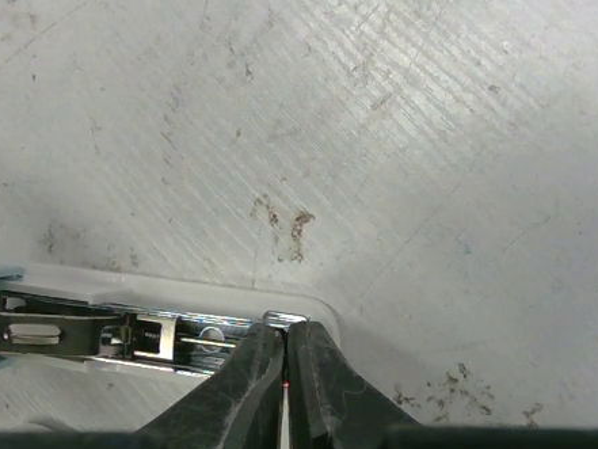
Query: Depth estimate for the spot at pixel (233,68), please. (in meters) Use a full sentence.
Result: From the lens, the spot at pixel (233,68) is about 0.167 meters away.
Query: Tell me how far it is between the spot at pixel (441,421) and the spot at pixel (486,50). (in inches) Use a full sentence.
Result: Measured in 3D, the distance from the spot at pixel (441,421) to the spot at pixel (486,50) is 3.8 inches.
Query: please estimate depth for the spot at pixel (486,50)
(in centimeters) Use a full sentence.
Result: The spot at pixel (486,50) is at a depth of 14.8 centimeters.
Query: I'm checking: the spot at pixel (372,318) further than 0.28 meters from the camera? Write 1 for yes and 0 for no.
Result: 0
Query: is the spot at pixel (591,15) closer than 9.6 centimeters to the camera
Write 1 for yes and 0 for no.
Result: 0
